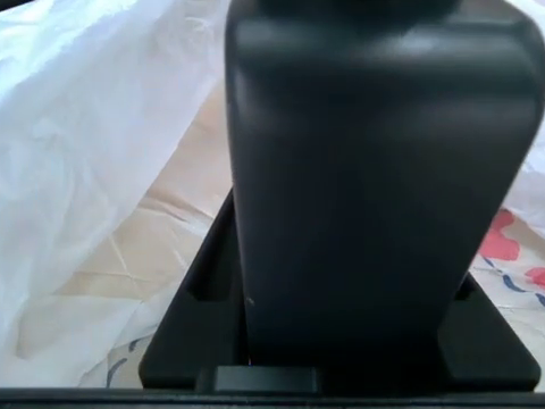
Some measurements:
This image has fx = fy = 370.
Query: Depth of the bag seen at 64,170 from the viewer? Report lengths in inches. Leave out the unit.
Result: 3.8
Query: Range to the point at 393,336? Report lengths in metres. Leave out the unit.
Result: 0.070
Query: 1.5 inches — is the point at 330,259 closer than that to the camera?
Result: no
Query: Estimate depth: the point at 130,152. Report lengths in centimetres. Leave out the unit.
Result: 12.0
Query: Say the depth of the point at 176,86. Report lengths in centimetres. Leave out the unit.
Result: 13.4
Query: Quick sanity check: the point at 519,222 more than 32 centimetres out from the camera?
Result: no
